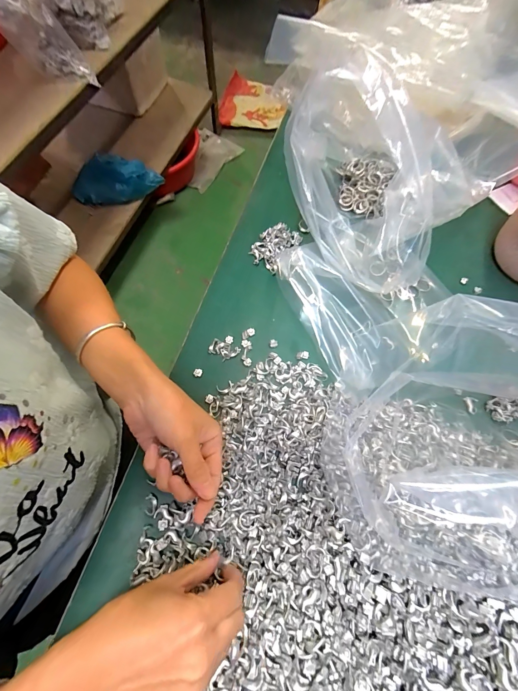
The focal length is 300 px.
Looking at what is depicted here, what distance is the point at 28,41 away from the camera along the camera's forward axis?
64.7 cm

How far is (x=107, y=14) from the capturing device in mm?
815

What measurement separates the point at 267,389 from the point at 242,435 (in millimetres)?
58

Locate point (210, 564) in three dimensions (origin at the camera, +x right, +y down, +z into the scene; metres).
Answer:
(-0.041, 0.185, 0.252)

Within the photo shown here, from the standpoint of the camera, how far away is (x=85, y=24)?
2.460 ft

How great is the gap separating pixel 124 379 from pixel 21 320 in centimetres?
8.8

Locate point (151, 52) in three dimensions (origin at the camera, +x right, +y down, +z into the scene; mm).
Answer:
(-426, -1161, 1181)

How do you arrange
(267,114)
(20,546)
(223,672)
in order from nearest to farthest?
(20,546)
(223,672)
(267,114)

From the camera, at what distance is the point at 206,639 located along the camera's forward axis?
193mm

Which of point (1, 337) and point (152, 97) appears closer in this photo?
point (1, 337)

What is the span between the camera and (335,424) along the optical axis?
1.064 feet

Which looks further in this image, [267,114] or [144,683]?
[267,114]

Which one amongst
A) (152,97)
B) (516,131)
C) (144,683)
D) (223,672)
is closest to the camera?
(144,683)

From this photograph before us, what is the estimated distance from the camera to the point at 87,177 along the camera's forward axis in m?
1.035

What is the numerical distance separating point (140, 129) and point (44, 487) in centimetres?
148.5

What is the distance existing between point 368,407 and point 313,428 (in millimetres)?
69

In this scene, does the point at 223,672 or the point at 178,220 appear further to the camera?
the point at 178,220

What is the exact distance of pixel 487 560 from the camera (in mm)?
234

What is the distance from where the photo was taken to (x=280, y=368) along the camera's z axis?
357mm

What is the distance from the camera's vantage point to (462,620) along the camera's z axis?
230 mm

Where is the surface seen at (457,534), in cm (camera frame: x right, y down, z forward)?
(16.5, 15.6, 24.7)

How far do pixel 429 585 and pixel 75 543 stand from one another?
36.2 centimetres

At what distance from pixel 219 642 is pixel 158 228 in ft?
4.581
